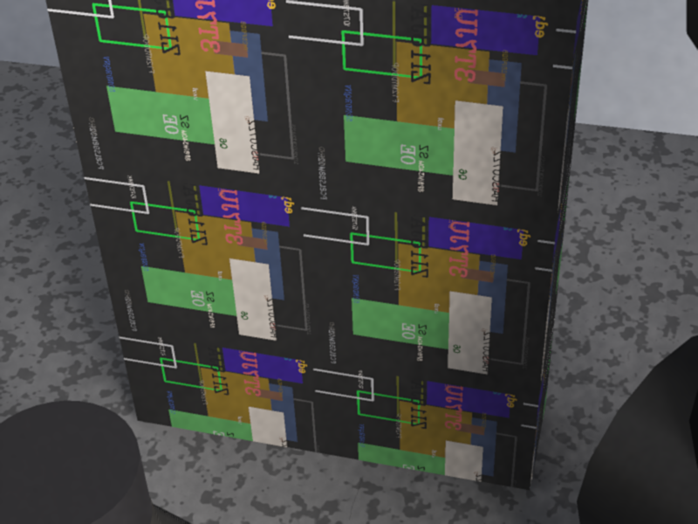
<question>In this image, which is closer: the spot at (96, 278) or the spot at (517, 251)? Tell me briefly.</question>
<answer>The closer one is the spot at (517, 251).</answer>
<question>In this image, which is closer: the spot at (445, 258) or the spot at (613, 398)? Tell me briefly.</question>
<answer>The closer one is the spot at (445, 258).</answer>
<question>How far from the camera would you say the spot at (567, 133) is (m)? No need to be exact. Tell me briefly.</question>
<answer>0.47m.</answer>
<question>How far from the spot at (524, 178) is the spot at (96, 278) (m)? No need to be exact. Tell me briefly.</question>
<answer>Somewhere around 0.32m.</answer>
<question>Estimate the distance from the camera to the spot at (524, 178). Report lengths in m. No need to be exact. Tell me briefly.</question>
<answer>The camera is 0.48m from the spot at (524, 178).</answer>
